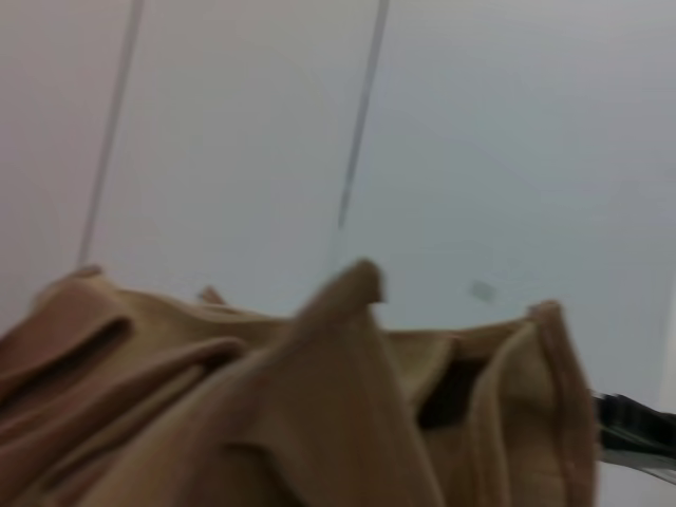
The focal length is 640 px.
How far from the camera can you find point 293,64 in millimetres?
708

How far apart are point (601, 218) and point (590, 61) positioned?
0.188m

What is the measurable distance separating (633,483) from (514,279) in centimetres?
24.9

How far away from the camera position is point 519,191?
0.779m

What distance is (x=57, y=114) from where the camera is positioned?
462 mm

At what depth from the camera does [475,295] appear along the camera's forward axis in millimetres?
782

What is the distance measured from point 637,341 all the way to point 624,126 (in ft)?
0.802

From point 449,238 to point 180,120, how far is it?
0.378 meters

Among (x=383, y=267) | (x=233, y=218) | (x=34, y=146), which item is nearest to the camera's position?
(x=34, y=146)

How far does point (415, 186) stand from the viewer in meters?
0.830

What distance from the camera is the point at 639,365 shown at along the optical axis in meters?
0.707

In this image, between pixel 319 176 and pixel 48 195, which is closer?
pixel 48 195

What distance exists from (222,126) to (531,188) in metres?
0.380

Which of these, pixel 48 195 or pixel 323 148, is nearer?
pixel 48 195

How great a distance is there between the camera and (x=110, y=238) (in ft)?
1.726

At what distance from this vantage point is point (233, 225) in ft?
2.185

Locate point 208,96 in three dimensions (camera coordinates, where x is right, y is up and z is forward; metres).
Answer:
(-0.113, 0.148, 0.596)

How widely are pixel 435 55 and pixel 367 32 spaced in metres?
0.094

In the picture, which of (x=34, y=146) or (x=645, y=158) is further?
(x=645, y=158)

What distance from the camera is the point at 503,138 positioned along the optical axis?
0.796 m

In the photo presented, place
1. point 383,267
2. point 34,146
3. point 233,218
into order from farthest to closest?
point 383,267, point 233,218, point 34,146

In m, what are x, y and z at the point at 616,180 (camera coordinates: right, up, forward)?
(0.324, 0.087, 0.738)

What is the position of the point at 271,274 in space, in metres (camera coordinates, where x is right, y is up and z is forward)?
(-0.068, -0.021, 0.743)
